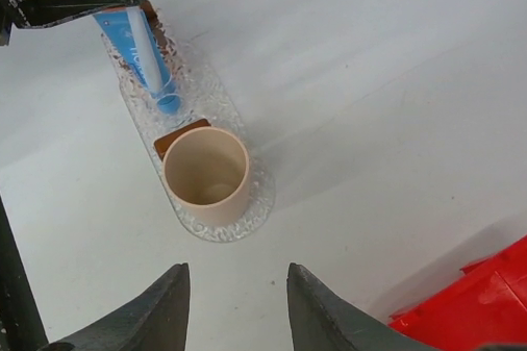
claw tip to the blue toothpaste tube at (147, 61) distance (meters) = 0.269
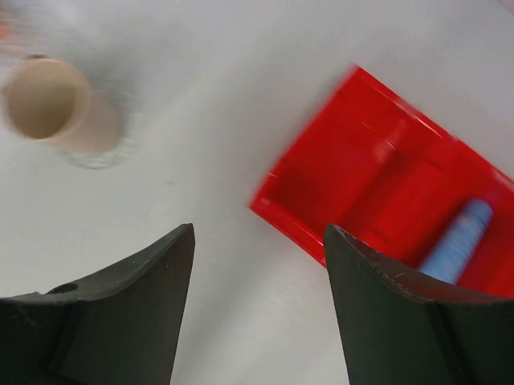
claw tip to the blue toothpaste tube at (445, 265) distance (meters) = 0.271
